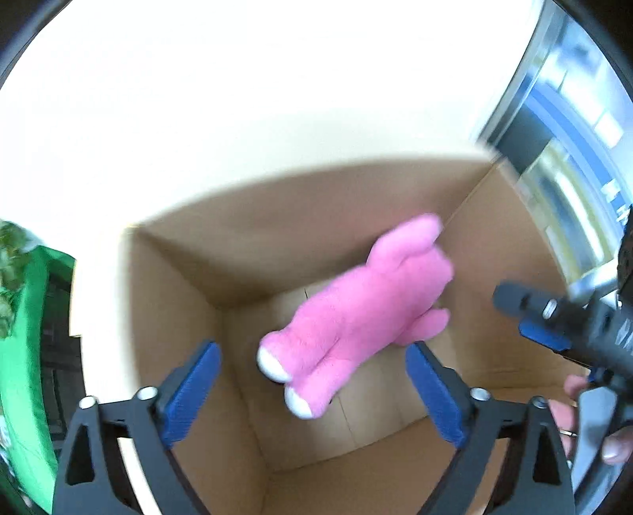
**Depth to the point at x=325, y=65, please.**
The distance between the camera and the point at x=325, y=65 comes out to 39.7 centimeters.

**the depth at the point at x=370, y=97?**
From the lens, the point at x=370, y=97 is about 49.0 centimeters away.

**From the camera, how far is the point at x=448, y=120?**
The camera sees the point at x=448, y=120 at a depth of 56.8 centimeters.

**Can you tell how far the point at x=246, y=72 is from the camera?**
The camera is separated from the point at x=246, y=72 by 37.8 centimeters.

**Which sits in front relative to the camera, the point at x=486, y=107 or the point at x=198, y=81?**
Looking at the point at x=486, y=107 and the point at x=198, y=81, what sits nearer the lens is the point at x=198, y=81.

